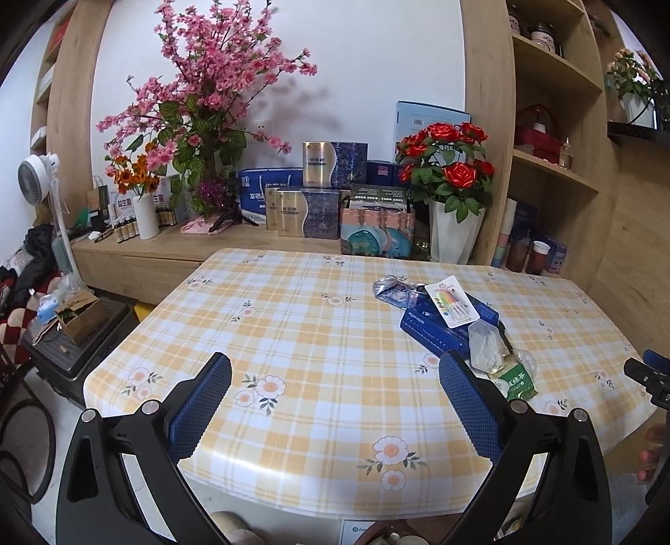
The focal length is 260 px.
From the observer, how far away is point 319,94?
811 millimetres

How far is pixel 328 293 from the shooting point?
0.521 metres

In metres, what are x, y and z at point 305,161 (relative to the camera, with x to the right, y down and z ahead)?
(-0.091, -0.385, 0.786)

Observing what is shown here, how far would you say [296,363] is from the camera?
0.353 meters

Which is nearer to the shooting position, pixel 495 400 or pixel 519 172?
pixel 495 400

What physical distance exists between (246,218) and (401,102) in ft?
2.452

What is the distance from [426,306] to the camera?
17.85 inches

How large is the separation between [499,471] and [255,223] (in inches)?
41.58

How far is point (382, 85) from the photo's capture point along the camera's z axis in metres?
0.759

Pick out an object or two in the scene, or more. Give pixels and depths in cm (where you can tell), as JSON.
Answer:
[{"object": "blue packet", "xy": [443, 326]}, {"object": "green sachet", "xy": [517, 383], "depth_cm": 27.8}, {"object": "wooden sideboard", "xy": [168, 251], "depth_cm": 78.9}, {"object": "fan", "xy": [39, 175]}]

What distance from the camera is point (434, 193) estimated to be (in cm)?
62.7

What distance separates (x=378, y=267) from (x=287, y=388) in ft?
1.320

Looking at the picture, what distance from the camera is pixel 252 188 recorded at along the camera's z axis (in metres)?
0.930

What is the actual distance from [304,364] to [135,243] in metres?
1.012

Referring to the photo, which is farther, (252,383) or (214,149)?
(214,149)

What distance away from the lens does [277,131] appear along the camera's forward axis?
2.967ft

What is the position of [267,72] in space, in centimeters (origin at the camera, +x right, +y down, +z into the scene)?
(-23.4, -73.1, 67.7)

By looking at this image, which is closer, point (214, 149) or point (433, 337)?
point (433, 337)
